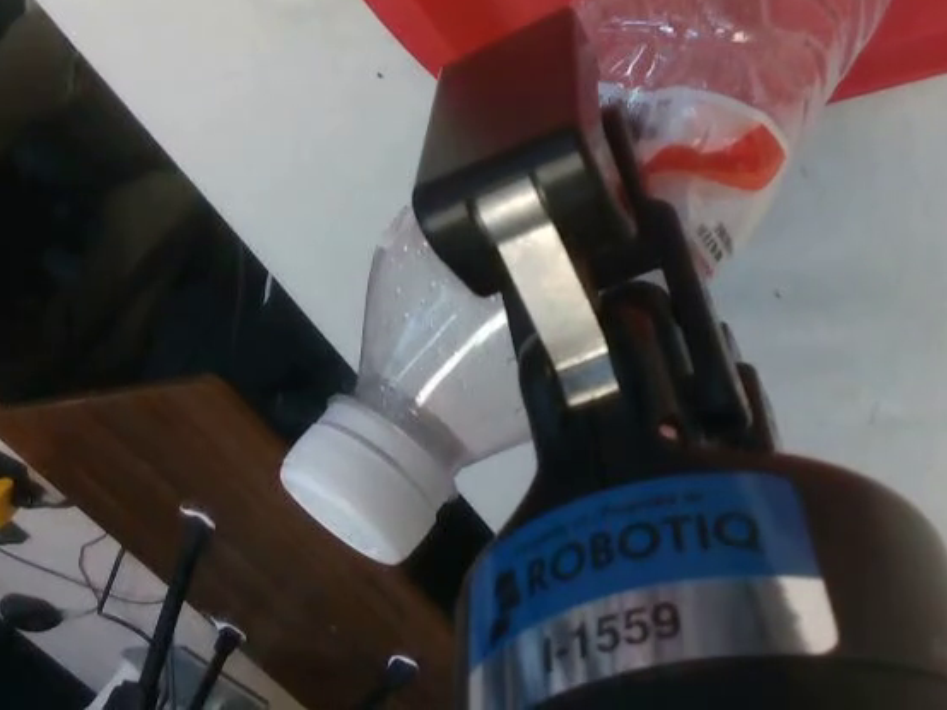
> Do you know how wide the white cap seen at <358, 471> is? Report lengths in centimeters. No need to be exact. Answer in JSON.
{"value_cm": 4}
